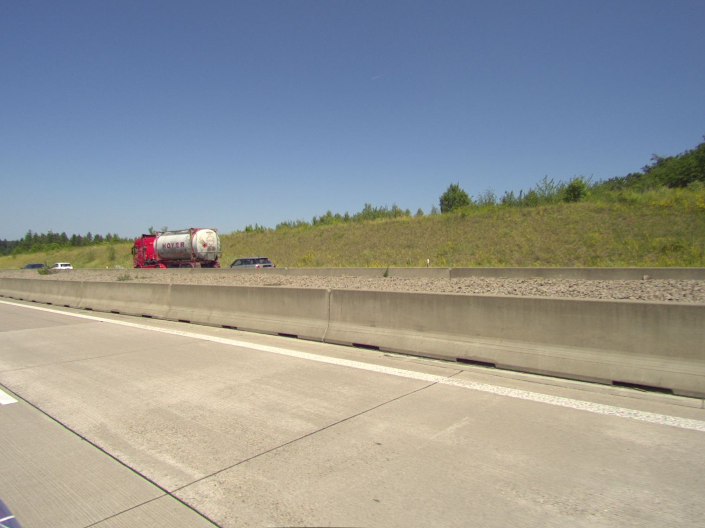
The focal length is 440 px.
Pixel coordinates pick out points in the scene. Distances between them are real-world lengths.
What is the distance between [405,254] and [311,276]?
24106 millimetres

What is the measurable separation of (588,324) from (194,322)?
29.0 ft

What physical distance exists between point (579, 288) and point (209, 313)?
26.6 feet

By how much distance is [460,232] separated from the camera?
36.5m

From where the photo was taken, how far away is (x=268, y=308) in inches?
379

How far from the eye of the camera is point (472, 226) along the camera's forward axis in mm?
36640

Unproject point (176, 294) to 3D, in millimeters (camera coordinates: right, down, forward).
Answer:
(-4927, 821, 11964)

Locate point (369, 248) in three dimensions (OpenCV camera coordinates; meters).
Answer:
(1.42, -1.40, 40.11)

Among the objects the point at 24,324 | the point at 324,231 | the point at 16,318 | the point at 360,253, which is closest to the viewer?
the point at 24,324

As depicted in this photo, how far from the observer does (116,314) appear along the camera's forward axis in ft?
43.3

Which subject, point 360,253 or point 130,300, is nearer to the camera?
point 130,300

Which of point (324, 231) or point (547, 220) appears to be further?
point (324, 231)

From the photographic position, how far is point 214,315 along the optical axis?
10710 millimetres

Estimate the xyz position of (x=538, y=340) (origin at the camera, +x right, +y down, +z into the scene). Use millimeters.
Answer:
(2545, 1021, 6278)

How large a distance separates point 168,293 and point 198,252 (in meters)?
24.1

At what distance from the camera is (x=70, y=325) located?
34.4 ft

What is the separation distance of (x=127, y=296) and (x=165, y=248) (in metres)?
28.9

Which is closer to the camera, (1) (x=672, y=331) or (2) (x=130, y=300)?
(1) (x=672, y=331)

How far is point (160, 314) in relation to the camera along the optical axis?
12224 mm

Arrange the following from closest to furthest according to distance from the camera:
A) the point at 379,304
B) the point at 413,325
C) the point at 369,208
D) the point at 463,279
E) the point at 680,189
the point at 413,325, the point at 379,304, the point at 463,279, the point at 680,189, the point at 369,208

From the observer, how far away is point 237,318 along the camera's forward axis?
1015 cm

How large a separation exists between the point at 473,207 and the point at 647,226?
14.2 meters

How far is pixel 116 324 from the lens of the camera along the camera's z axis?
10.9 metres
